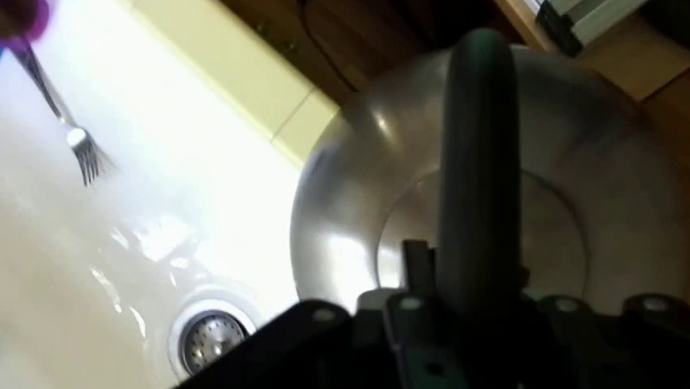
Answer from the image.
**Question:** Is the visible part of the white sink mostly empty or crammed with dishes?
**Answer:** Mostly empty

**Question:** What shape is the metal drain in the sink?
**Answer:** The drain is round.

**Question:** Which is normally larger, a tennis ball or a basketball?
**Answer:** A basketball is normally larger than a tennis ball.

**Question:** Roughly how far is point (225, 256) from the spot at (478, 166) in the actual scene? No need to be exact. Answer in a sentence.
**Answer:** Between point (225, 256) and the spot at (478, 166), the distance is 55 cm.

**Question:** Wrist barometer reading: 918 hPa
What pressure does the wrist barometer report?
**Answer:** 918 hPa

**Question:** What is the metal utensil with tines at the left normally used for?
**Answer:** It is used for picking up and eating food.

**Question:** Depth to point (285, 117), please. No need to be exact. Answer in a sentence.
**Answer:** Point (285, 117) is at a depth of 44 cm.

**Question:** is the spot at (478, 166) closer than 5 cm to the camera
Answer yes or no.
**Answer:** No.

**Question:** As seen in the photo, which lies farther from the camera: point (225, 256) or point (564, 275)? Answer in a sentence.
**Answer:** As for point (225, 256) and point (564, 275), the farther away is point (225, 256).

